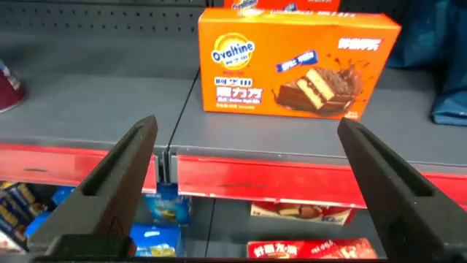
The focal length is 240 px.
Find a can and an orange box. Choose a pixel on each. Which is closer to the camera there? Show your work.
Can: at (12, 90), depth ≈ 26.4 cm
Orange box: at (292, 63), depth ≈ 21.8 cm
Compare the depths: 21.8 < 26.4
Answer: orange box
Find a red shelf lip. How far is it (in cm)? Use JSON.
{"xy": [222, 177], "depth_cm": 22.3}
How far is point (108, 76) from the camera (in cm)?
32.6
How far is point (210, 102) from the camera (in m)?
0.248
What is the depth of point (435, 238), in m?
0.063
